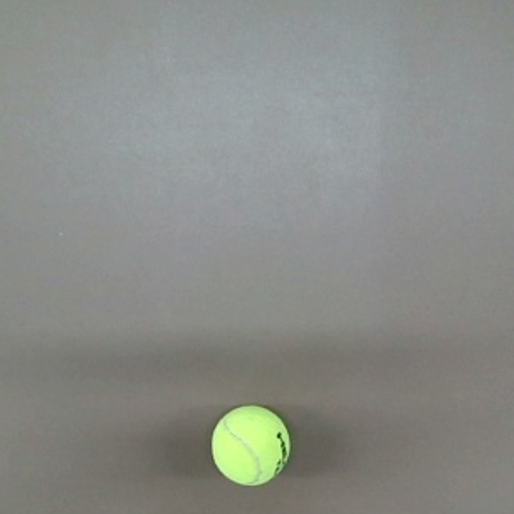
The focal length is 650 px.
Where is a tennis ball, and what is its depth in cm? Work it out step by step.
Pixel: (251, 442)
Endpoints: (251, 405), (251, 484)
Size in pixels = 484 - 405 = 79 px
Physical size: about 6.8 cm
Depth = focal length * physical size / size in pixels = 650 * 6.8 / 79 = 55.9 cm
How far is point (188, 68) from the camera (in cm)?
52.0
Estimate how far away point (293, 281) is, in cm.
55.2
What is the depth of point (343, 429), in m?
0.576
